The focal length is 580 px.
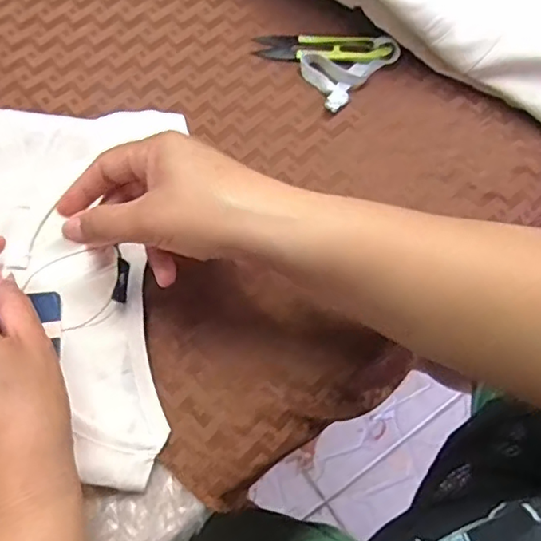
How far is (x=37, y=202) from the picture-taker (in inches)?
14.08

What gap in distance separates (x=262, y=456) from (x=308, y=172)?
0.610 ft

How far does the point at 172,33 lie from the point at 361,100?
0.150m

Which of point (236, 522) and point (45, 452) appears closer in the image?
point (45, 452)

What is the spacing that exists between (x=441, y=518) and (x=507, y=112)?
0.278 metres

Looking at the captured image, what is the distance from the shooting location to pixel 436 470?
1.327 feet

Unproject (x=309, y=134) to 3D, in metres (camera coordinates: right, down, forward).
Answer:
(0.028, -0.096, 0.409)

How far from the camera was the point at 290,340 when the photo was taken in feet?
1.159

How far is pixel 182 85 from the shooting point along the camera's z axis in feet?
1.375

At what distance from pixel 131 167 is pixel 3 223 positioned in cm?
10.4

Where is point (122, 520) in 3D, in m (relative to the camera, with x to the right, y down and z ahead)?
(-0.081, 0.137, 0.317)

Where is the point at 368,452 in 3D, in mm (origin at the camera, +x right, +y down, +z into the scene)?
(167, 309, 992)

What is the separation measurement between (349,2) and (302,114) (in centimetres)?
9.2

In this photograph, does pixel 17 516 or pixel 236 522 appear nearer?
pixel 17 516

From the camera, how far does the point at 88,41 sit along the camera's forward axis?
0.429 meters

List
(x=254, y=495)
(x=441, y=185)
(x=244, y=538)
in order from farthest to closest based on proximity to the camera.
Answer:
(x=254, y=495) > (x=244, y=538) > (x=441, y=185)

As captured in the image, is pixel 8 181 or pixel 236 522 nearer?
pixel 8 181

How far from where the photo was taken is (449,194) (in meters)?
0.383

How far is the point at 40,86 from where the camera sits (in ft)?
1.361

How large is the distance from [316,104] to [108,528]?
11.97 inches

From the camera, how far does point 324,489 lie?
0.954 meters

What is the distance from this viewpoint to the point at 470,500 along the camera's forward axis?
380 millimetres

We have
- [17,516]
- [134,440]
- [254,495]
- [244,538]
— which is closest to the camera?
[17,516]
